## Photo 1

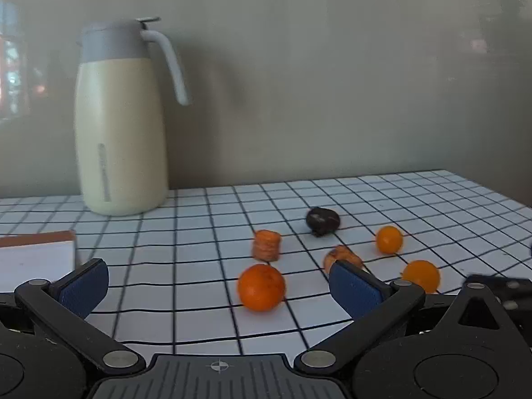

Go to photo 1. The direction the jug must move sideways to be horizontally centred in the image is right.
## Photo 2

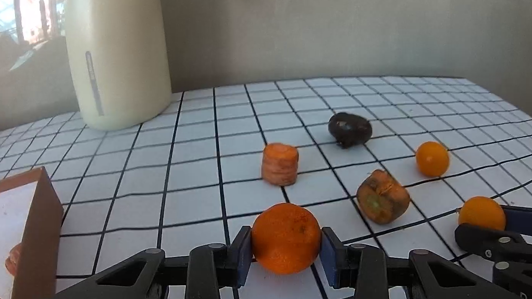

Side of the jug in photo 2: left.
